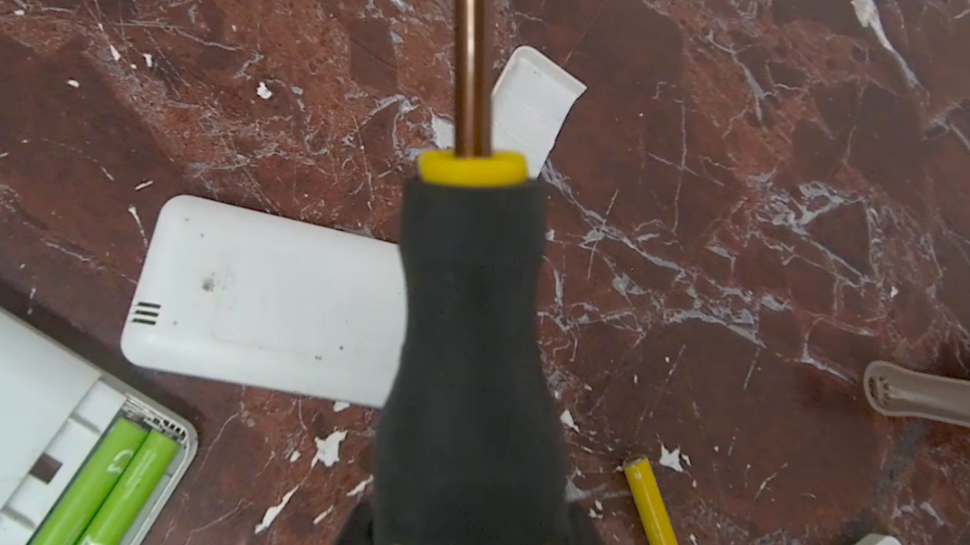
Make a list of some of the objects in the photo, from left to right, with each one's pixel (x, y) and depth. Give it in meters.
- white plastic battery cover: [231, 293], 0.201 m
- white plastic battery cover: [532, 99], 0.274 m

